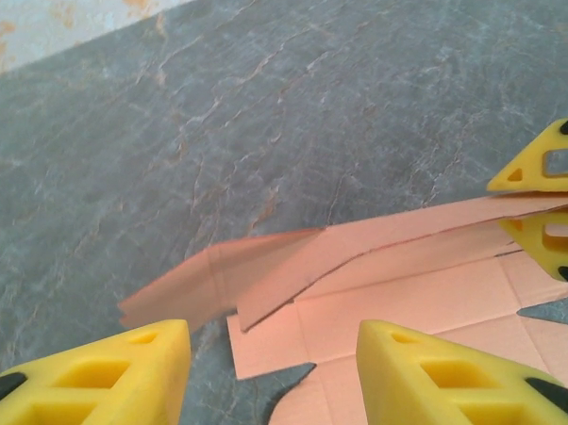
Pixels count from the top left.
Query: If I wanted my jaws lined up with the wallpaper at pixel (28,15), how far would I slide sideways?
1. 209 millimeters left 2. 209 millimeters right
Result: 1.
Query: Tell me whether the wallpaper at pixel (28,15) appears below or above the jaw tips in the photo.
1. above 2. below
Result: 1.
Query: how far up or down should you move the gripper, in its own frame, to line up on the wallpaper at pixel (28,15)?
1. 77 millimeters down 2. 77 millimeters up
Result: 2.
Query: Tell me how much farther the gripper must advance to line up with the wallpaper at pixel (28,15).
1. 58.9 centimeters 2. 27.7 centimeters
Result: 2.
